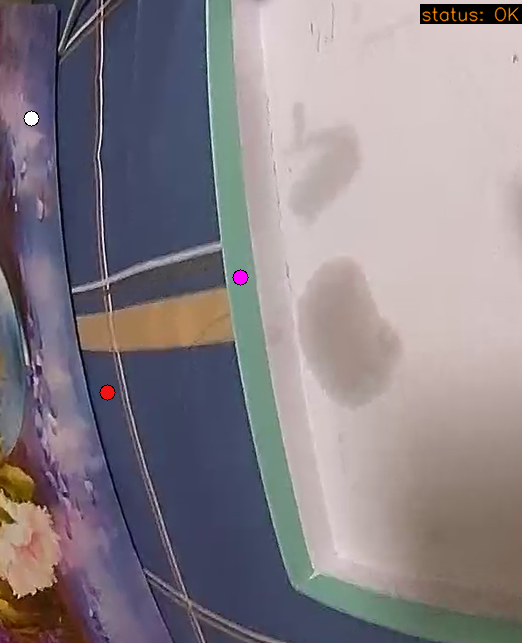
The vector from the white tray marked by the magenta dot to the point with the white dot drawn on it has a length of 29.0 centimetres.
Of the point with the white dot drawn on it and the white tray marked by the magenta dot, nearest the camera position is the white tray marked by the magenta dot.
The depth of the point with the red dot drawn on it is 38.7 centimetres.
